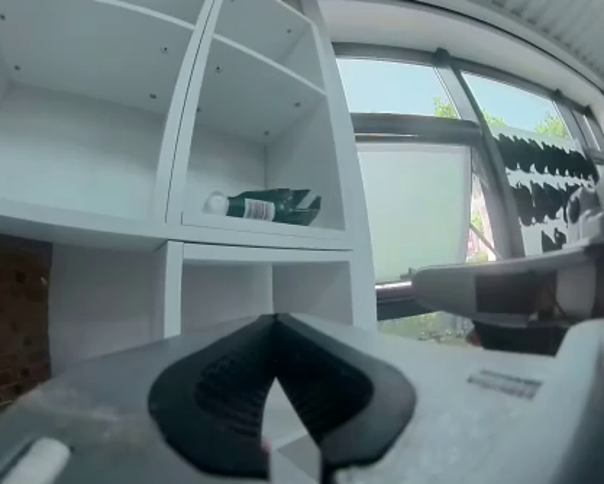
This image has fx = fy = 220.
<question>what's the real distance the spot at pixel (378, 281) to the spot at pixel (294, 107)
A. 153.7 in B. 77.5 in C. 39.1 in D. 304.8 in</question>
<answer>C</answer>
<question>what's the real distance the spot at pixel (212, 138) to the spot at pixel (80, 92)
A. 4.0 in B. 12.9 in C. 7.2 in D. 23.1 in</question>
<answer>B</answer>
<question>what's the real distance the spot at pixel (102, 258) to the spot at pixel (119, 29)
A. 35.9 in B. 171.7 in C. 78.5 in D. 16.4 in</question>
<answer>D</answer>
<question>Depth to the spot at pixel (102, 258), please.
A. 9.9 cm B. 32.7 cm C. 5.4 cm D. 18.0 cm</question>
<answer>B</answer>
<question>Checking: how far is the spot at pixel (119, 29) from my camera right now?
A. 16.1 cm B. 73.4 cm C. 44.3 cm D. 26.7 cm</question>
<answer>A</answer>
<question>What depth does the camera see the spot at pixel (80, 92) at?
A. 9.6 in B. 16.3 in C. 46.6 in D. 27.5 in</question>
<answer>A</answer>
